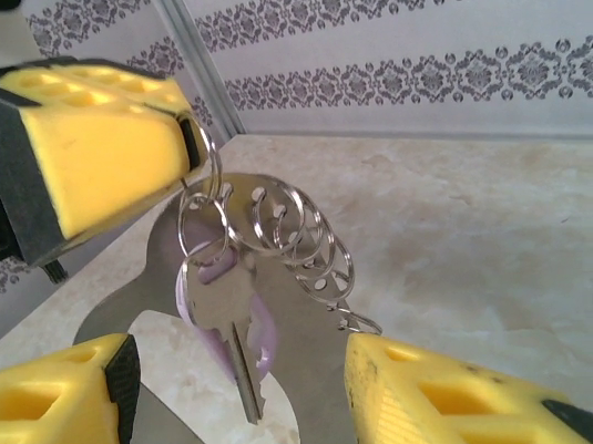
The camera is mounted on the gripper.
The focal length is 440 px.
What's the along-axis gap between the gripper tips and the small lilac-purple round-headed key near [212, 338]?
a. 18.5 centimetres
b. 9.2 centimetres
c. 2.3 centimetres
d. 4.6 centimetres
c
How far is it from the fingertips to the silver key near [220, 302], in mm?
25 millimetres.
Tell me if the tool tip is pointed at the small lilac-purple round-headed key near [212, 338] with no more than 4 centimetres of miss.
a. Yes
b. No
a
